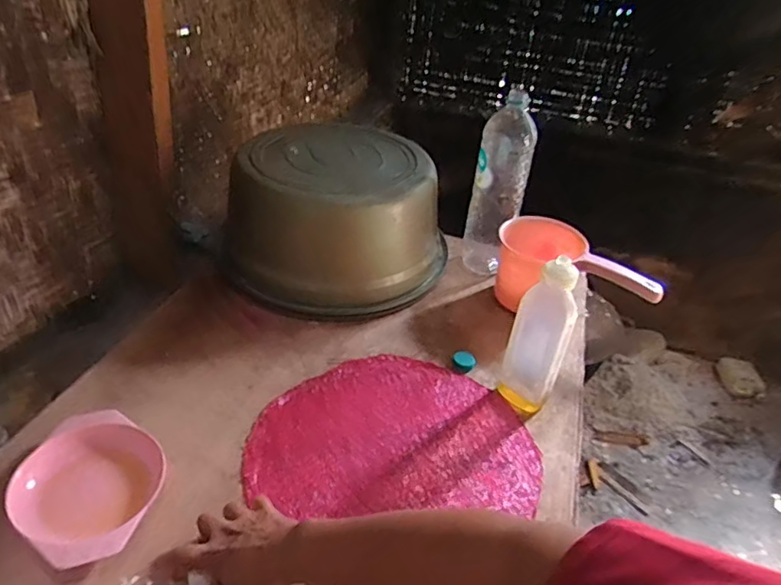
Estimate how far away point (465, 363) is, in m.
0.82
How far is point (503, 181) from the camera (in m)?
0.93
